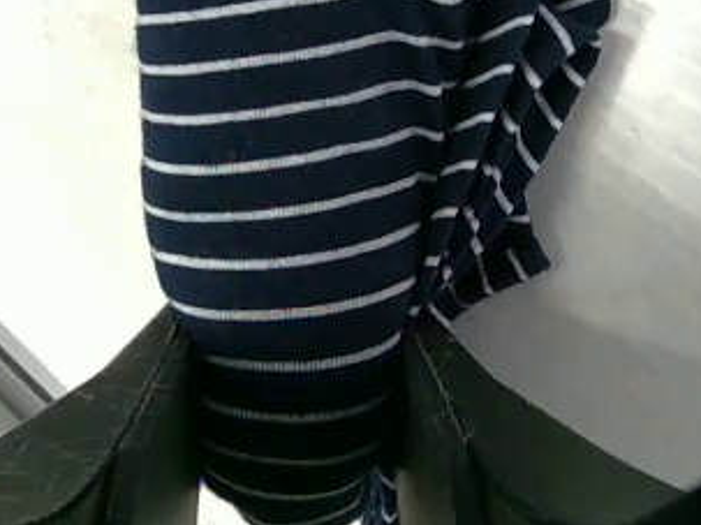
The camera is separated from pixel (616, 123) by 0.14 m.
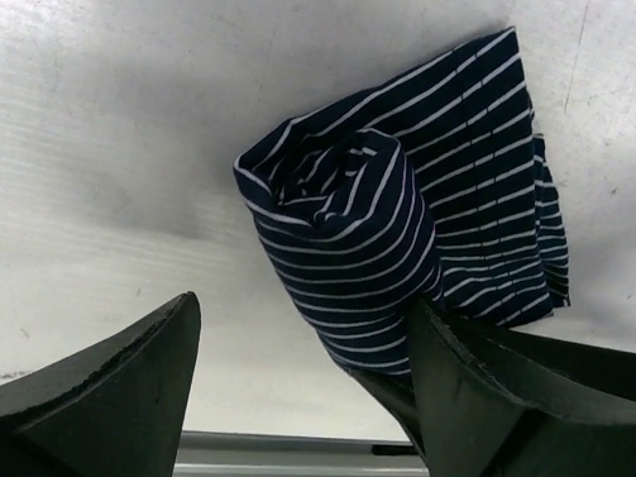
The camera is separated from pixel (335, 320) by 0.16 m.
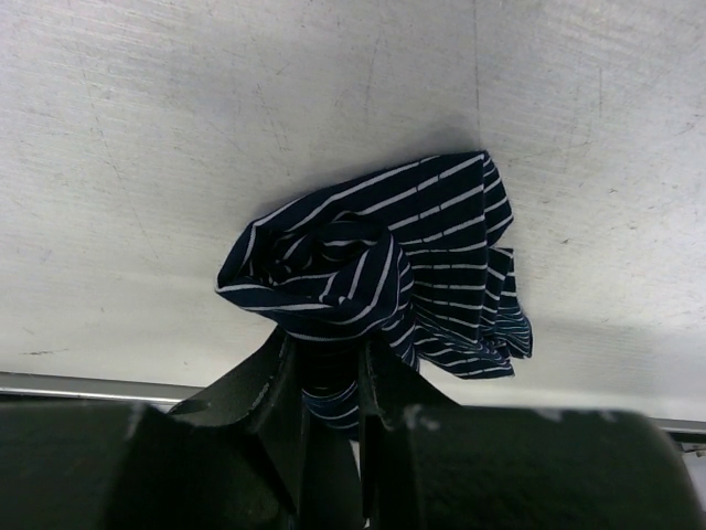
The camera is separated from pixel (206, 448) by 0.05 m.
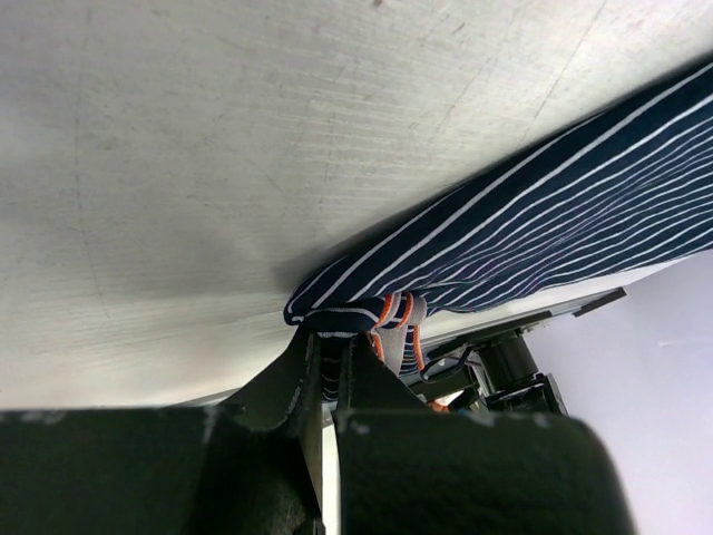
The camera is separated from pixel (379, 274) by 0.12 m.
